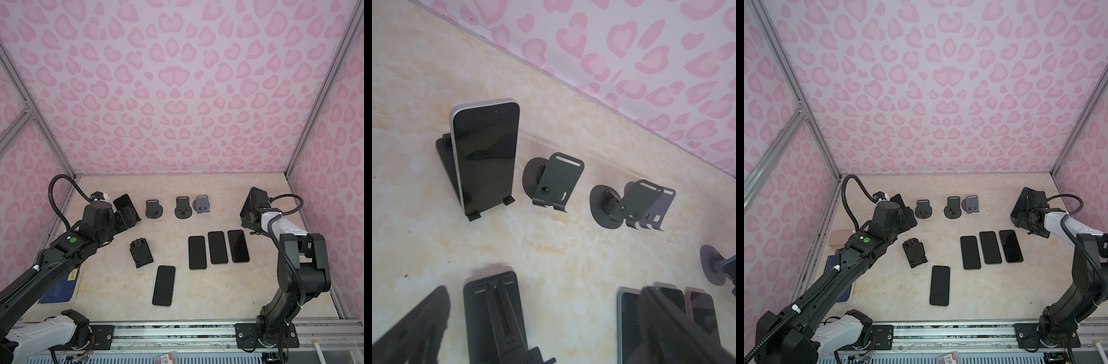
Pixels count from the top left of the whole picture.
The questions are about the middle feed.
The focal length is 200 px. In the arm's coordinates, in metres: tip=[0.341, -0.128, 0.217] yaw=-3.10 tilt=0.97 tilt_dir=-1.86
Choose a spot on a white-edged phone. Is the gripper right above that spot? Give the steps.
White-edged phone: pixel (485, 153)
Where the gripper would land: (476, 290)
Error right in the image ~ -0.019 m, ignoring height (the point only appears right of the landing spot because of the viewpoint)
Error up in the image ~ 0.127 m
Image right, in the arm's axes = (cos(yaw), sin(yaw)) = (cos(-3.10), sin(-3.10)) = (-0.999, -0.042)
Image up, in the arm's axes = (-sin(yaw), cos(yaw)) = (0.042, -0.999)
Move = error right * image right + error up * image up = -0.019 * (-0.999, -0.042) + 0.127 * (0.042, -0.999) = (0.024, -0.126) m
Goal = tip + move = (0.341, -0.128) + (0.024, -0.126) = (0.365, -0.254) m
Length of the move = sqrt(0.024**2 + (-0.126)**2) = 0.128 m
Lined up (within 0.02 m)? 0.128 >= 0.02, so no
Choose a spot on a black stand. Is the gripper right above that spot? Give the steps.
Black stand: pixel (442, 157)
Where the gripper would land: (476, 290)
Error right in the image ~ -0.066 m
Error up in the image ~ 0.165 m
Image right, in the arm's axes = (cos(yaw), sin(yaw)) = (cos(-3.10), sin(-3.10)) = (-0.999, -0.042)
Image up, in the arm's axes = (-sin(yaw), cos(yaw)) = (0.042, -0.999)
Move = error right * image right + error up * image up = -0.066 * (-0.999, -0.042) + 0.165 * (0.042, -0.999) = (0.073, -0.162) m
Goal = tip + move = (0.341, -0.128) + (0.073, -0.162) = (0.414, -0.290) m
Length of the move = sqrt(0.073**2 + (-0.162)**2) = 0.178 m
Lined up (within 0.02 m)? 0.178 >= 0.02, so no
